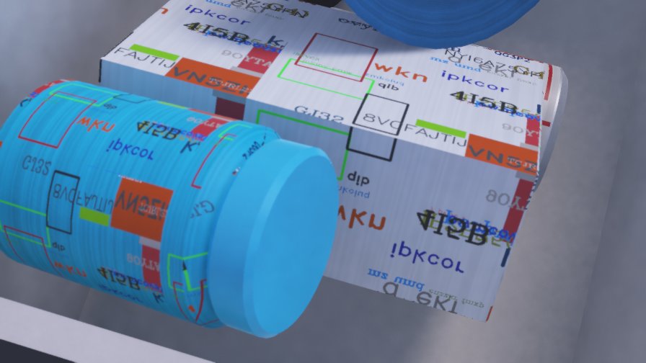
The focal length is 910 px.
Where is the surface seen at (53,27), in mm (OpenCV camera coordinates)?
(-98, -56, 333)

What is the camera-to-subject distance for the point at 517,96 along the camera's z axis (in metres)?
0.35

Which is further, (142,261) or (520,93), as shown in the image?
(520,93)

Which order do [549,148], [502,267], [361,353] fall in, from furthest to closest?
[361,353] > [549,148] > [502,267]

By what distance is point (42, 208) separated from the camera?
27.2 centimetres

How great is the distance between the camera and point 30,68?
1.063 feet

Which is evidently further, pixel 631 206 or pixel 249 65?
pixel 631 206

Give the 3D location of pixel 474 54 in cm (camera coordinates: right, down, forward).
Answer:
(6.3, -5.3, 38.3)

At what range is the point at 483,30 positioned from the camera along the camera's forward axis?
1.291ft

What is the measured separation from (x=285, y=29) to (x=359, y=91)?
0.05 metres

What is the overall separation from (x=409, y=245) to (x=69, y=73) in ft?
0.49

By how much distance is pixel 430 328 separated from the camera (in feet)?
1.48

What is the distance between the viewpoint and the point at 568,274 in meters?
0.46

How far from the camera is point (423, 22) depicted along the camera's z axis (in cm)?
37.5

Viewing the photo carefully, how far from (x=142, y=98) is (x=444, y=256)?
0.393 ft

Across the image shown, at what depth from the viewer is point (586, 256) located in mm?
460
